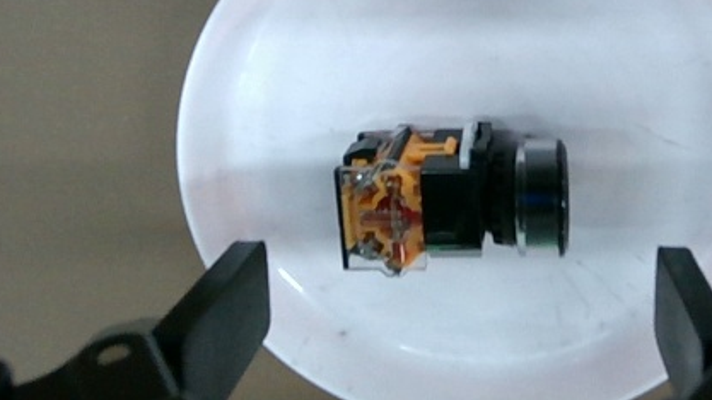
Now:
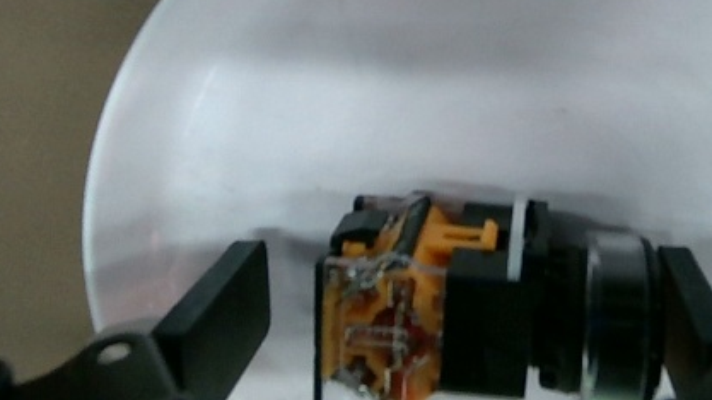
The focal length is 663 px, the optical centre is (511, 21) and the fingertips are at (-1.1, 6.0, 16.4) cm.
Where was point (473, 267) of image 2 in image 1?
[439, 165]
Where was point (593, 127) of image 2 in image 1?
[519, 66]
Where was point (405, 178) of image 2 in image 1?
[392, 116]
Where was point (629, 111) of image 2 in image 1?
[542, 53]
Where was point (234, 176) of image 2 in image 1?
[273, 128]
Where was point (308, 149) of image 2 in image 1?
[322, 103]
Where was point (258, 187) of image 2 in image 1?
[291, 133]
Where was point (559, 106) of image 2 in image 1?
[494, 54]
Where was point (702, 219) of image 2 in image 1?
[604, 124]
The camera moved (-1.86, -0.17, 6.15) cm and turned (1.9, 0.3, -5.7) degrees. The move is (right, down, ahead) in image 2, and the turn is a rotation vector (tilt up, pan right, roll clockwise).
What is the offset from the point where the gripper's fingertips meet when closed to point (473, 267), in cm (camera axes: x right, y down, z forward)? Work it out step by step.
Same point in image 1: (439, 165)
Lens distortion: small
Without the rotation = (439, 165) rotated by (-1.9, -0.3, 5.7) degrees = (420, 180)
Parallax in y = 180 − 267 = -87 px
Pixels from centre = 180 − 21 = 159 px
Depth = (focal length × move down − pixels from centre × move ahead) / parallax = (663 × (-0.17) − 159 × 6.15) / (-87) = (-112.71 − 977.85) / (-87) = -1090.56 / (-87) = 12.5 cm
Right of the camera = (x − centre x) × depth / focal length = (473 − 511) × 12.5 / 663 = -0.7 cm
Down from the camera = (y − centre y) × depth / focal length = (267 − 21) × 12.5 / 663 = 4.6 cm
Offset = (right, down, depth) − fingertips = (-0.7, 4.6, 12.5) − (-1.1, 6.0, 16.4) = (0.4, -1.4, -3.9) cm
Between the fingers? maybe
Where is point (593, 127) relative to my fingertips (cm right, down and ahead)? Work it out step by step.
Same point in image 1: (519, 66)
Lens distortion: small
Without the rotation = (519, 66) rotated by (-1.9, -0.3, 5.7) degrees = (510, 89)
Parallax in x = 510 − 593 = -83 px
Pixels from centre = 510 − 511 = -1 px
Depth = (focal length × move right − pixels from centre × move ahead) / parallax = (663 × (-1.86) − (-1) × 6.15) / (-83) = (-1233.18 − (-6.15)) / (-83) = -1227.03 / (-83) = 14.8 cm
Right of the camera = (x − centre x) × depth / focal length = (593 − 511) × 14.8 / 663 = 1.8 cm
Down from the camera = (y − centre y) × depth / focal length = (127 − 21) × 14.8 / 663 = 2.4 cm
Offset = (right, down, depth) − fingertips = (1.8, 2.4, 14.8) − (-1.1, 6.0, 16.4) = (2.9, -3.6, -1.6) cm
Between the fingers? no
